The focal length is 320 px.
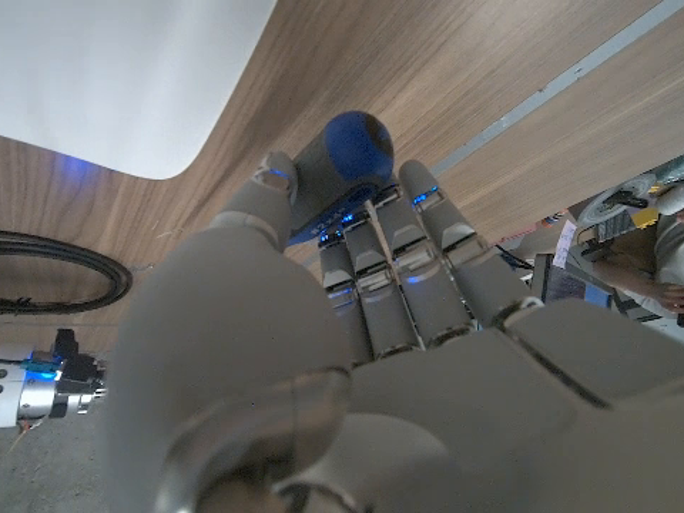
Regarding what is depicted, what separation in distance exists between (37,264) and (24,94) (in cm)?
25.9

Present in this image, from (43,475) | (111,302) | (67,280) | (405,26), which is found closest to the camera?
(405,26)

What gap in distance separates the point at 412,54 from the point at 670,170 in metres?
0.68

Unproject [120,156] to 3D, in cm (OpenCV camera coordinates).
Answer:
(-15.4, -6.4, 21.3)

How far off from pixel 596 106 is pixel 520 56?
0.12 m

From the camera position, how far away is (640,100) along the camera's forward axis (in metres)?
0.30

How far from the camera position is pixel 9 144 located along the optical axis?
209 millimetres

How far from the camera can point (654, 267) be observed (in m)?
1.32

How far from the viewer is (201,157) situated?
0.835 feet

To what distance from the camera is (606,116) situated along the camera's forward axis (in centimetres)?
31.0

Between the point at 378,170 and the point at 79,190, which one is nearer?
the point at 378,170

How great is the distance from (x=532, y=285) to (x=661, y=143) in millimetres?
270

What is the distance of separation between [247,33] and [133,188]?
177 millimetres

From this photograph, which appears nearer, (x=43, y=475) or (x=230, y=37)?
(x=230, y=37)

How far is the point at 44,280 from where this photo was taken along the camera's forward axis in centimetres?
37.9

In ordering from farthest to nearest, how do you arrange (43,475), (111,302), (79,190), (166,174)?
(43,475), (111,302), (79,190), (166,174)

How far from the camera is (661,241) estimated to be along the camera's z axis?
127.5cm

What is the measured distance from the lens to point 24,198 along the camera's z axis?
0.833ft

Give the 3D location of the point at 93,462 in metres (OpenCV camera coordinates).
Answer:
(-0.565, 0.430, 0.666)

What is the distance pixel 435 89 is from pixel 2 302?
0.57 metres

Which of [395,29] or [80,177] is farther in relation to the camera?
[80,177]

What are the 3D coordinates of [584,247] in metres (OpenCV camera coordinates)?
(0.986, -0.030, 1.349)

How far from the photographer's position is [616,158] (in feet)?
1.25
